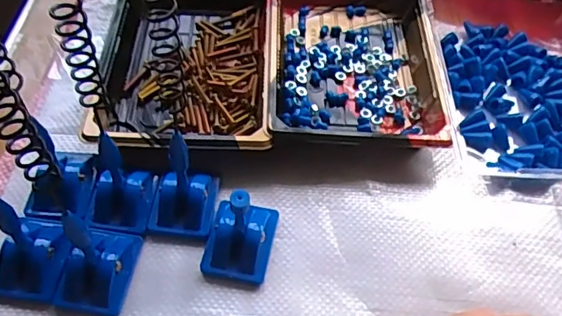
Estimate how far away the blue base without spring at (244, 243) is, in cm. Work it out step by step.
Endpoints: (245, 190), (222, 279)
Real span ≈ 4.8 cm
Span in the image = √((245 − 222)² + (279 − 190)²) = 92 px
Focal length ≈ 520 px
Distance = focal length × real span / span in the image = 520 × 4.8 / 92 = 27.1 cm
